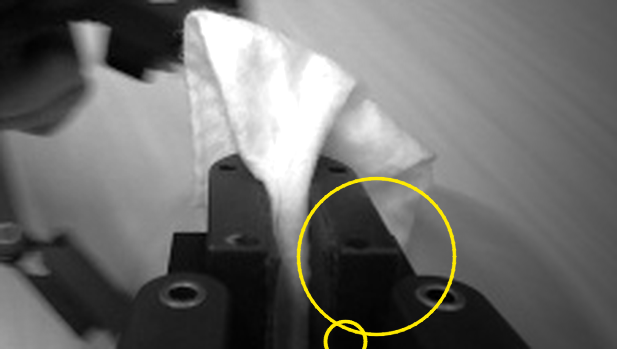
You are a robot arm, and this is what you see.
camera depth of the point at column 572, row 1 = 41.7 centimeters
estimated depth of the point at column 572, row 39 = 39.0 centimeters
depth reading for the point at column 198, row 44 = 12.1 centimeters
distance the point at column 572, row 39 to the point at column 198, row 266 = 36.7 centimeters
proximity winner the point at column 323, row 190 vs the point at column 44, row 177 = the point at column 323, row 190
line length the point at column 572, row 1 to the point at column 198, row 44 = 36.6 centimeters
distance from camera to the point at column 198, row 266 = 8.4 centimeters
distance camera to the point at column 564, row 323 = 25.5 centimeters
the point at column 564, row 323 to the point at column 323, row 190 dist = 19.8 centimeters
